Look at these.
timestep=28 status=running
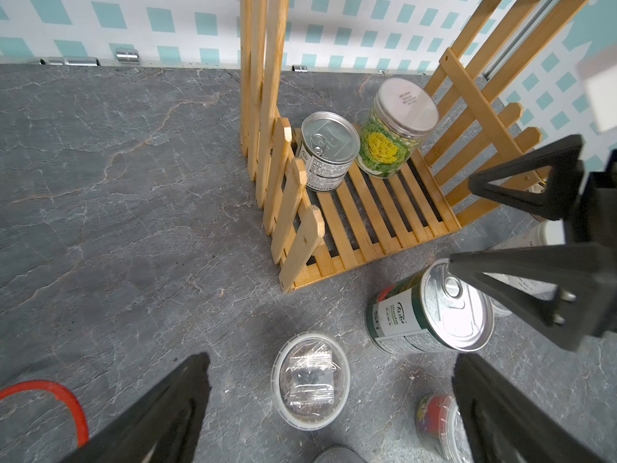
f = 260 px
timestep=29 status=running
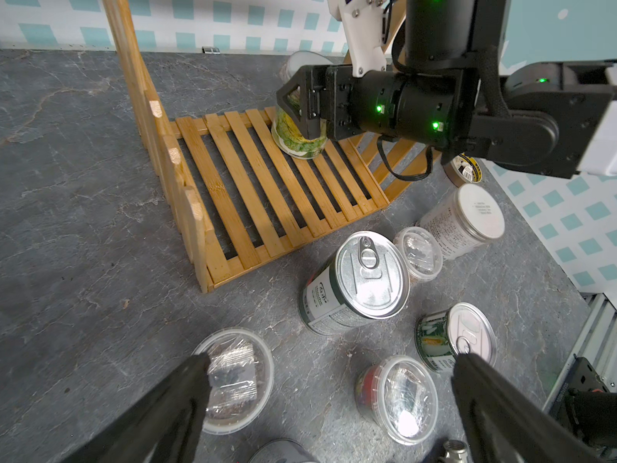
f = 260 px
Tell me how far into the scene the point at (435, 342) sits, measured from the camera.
~31.2 cm

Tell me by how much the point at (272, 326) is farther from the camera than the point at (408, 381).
~4.1 cm

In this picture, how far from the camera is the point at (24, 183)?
~28.2 cm

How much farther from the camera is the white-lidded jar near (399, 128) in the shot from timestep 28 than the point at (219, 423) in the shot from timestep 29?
10.0 cm

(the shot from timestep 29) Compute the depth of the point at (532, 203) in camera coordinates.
~58.5 cm

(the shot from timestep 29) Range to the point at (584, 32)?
~43.4 cm

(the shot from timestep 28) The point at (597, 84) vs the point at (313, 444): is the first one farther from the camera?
no

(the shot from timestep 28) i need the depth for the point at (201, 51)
~43.5 cm

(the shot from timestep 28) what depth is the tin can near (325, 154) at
~29.9 cm

